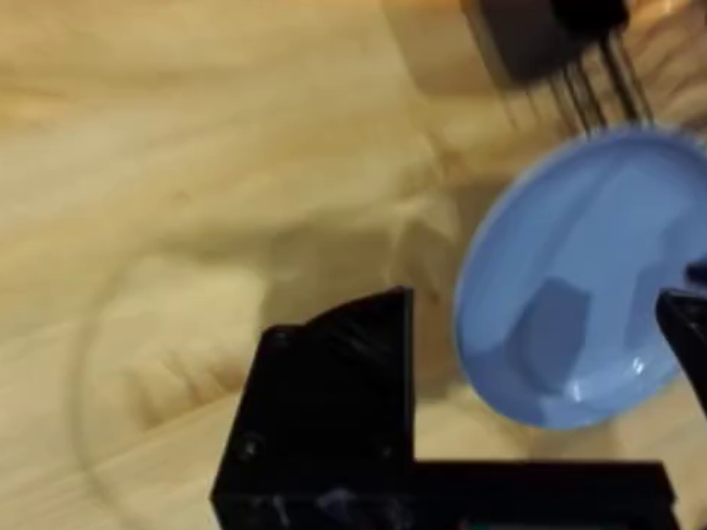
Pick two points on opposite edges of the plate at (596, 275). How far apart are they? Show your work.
Actual size ≈ 17.3 cm
Opposite edges: (512, 418), (669, 131)
Size in the image = sqrt((669 - 512)^2 + (418 - 131)^2) = 327 px
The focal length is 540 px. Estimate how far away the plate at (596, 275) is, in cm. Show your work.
Depth = focal length * actual size / size in the image = 540 * 17.3 / 327 = 28.6 cm
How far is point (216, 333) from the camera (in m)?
0.404
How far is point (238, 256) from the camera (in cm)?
41.1
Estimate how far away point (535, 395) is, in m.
0.319
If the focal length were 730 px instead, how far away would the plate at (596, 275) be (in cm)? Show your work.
Depth = focal length * actual size / size in the image = 730 * 17.3 / 327 = 38.6 cm
